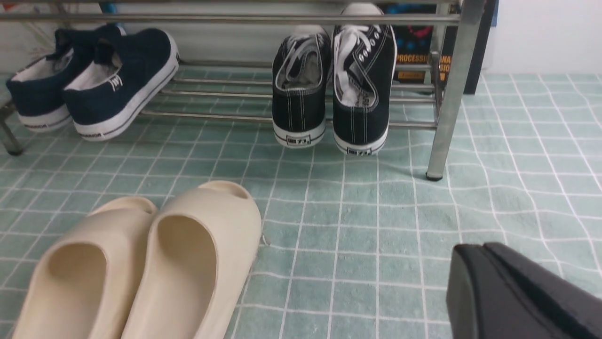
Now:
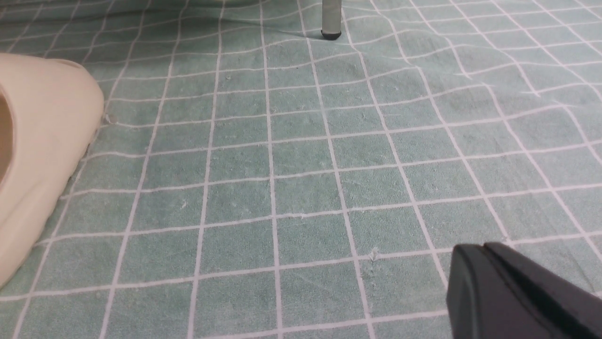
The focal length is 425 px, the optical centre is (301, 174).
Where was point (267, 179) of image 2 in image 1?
[374, 318]
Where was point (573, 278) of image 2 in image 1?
out of view
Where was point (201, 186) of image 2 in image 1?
[327, 315]
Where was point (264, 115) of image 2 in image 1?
[374, 253]
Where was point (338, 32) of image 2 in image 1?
[440, 176]
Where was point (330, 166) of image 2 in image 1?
[421, 316]
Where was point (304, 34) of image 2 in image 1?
[411, 171]
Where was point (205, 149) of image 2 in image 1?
[330, 280]
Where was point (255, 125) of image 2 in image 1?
[367, 262]
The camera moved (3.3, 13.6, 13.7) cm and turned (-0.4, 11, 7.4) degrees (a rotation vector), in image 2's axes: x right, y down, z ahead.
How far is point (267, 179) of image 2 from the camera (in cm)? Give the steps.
In image 1: (374, 318)
Lens distortion: small
Without the rotation = (374, 318) rotated by (0.4, -11, -7.4) degrees = (309, 307)
Disparity in y = 307 - 179 = 128 px
Pixels from centre = 307 - 174 = 133 px
Depth = (focal length * move down - pixels from centre * move ahead) / disparity = (425 * 13.6 - 133 * 13.7) / 128 = (5780 - 1822.1) / 128 = 3957.9 / 128 = 30.9 cm
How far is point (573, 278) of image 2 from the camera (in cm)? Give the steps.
In image 1: out of view, so can't triangulate
Depth ~ 23.7 cm
